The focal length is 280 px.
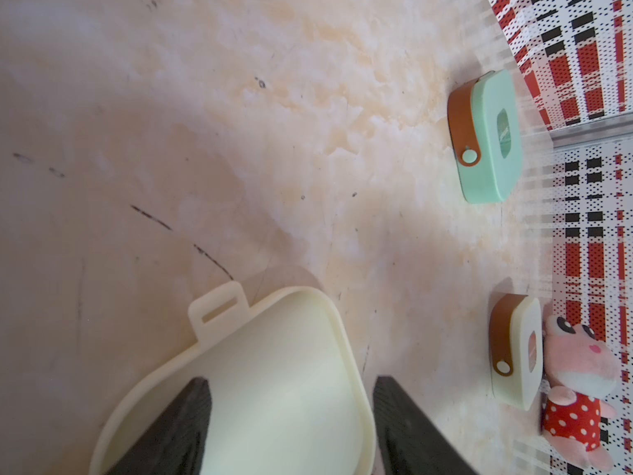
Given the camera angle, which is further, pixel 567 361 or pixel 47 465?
pixel 567 361

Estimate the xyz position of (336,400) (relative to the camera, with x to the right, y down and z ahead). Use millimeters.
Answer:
(10, 80, 148)

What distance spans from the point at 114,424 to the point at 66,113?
8.8cm

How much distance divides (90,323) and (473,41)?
0.394 m

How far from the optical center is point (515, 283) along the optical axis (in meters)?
0.406

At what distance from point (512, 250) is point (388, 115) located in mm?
313

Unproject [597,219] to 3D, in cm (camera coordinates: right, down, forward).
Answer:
(57.2, -3.6, 63.0)

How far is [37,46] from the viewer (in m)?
0.069

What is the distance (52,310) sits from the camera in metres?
0.071

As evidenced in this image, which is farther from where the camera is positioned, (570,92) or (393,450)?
(570,92)

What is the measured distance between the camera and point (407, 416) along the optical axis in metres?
0.077

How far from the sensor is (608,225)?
61.8 cm

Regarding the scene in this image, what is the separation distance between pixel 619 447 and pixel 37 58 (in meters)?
0.887

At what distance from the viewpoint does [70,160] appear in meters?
0.074

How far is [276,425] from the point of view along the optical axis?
121 mm

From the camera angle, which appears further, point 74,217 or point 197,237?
point 197,237

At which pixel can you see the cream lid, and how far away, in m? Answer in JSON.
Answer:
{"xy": [268, 333], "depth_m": 0.120}

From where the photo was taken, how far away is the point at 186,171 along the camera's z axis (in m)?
0.097
